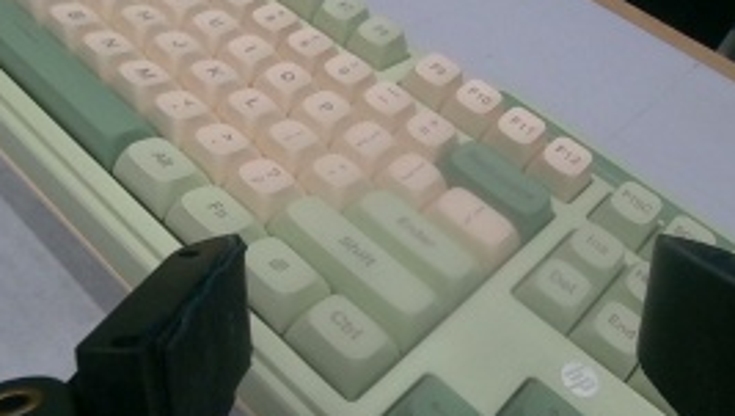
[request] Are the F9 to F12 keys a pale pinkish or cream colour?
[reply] Yes, they are.
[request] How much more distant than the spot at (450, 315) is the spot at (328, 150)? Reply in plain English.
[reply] Estimated 3.8 cm.
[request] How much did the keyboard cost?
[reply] I can't tell the keyboard's price from the photo.
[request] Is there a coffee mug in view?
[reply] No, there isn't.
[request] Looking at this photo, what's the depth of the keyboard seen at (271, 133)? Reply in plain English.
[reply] Looks like 18.4 cm.
